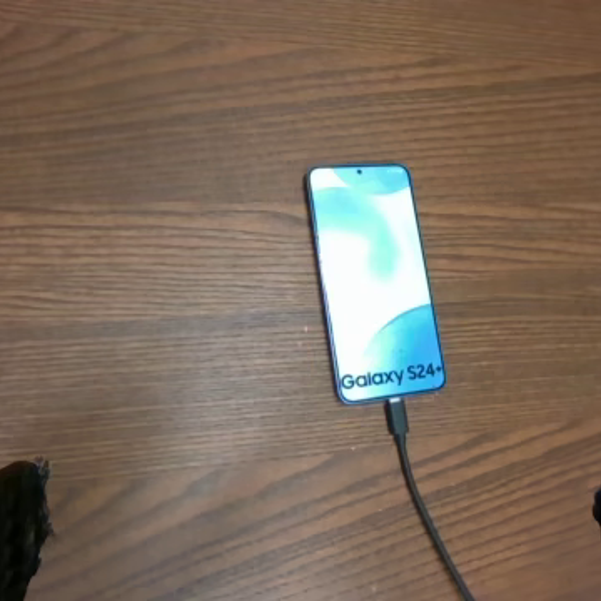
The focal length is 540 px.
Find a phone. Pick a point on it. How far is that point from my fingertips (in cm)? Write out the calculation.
Where the fingertips would meet: at (302, 493), depth ≈ 9.5 cm
Phone: at (364, 219), depth ≈ 36.6 cm
Ahead = object depth − fingertip depth = 36.6 − 9.5 = 27.1 cm
Right of the fingertips ≈ 3.9 cm
Down from the fingertips ≈ -8.9 cm
Total distance = √(ahead² + right² + down²) = √(27.1² + 3.9² + (-8.9)²) = 28.8 cm
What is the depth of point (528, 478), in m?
0.371
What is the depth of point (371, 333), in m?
0.352
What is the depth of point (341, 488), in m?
0.336
